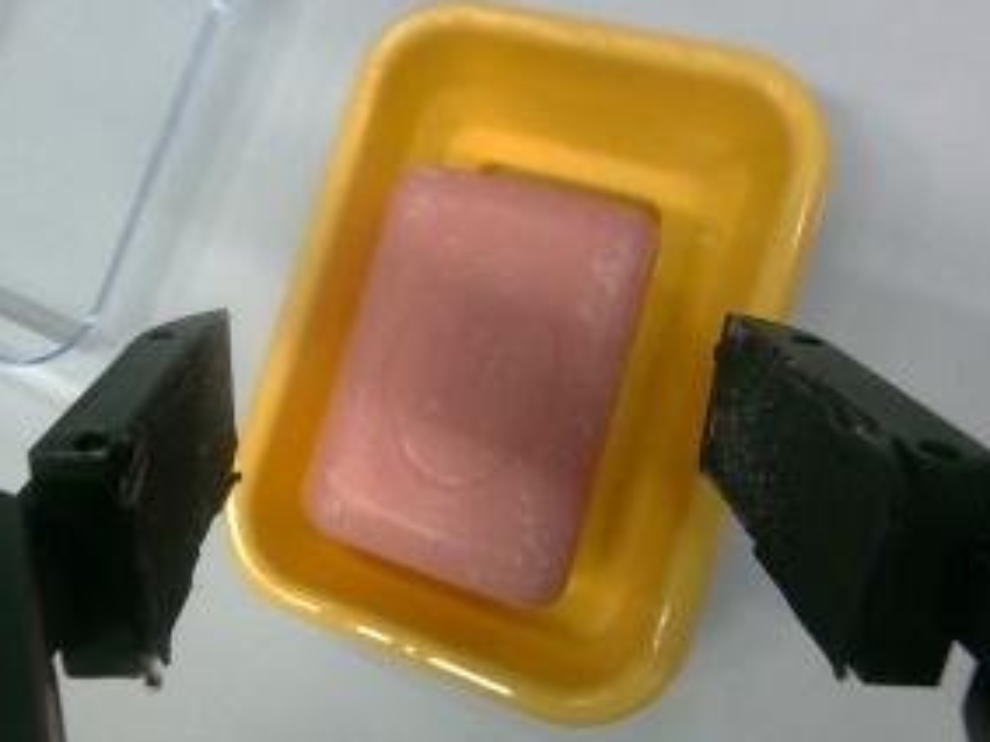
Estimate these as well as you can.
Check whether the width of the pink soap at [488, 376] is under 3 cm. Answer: No
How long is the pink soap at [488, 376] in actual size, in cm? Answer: 7.8
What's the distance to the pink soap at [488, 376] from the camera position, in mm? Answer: 141
